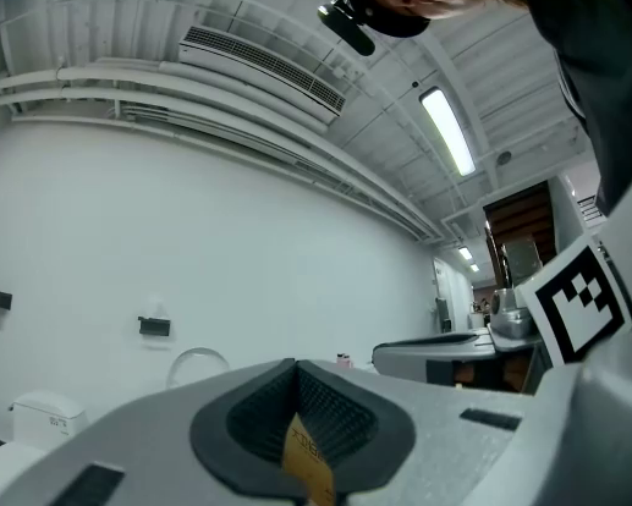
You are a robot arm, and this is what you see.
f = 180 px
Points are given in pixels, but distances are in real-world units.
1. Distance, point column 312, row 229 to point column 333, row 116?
1.02 metres
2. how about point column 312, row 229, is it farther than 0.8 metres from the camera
Yes
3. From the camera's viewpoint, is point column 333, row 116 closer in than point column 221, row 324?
No
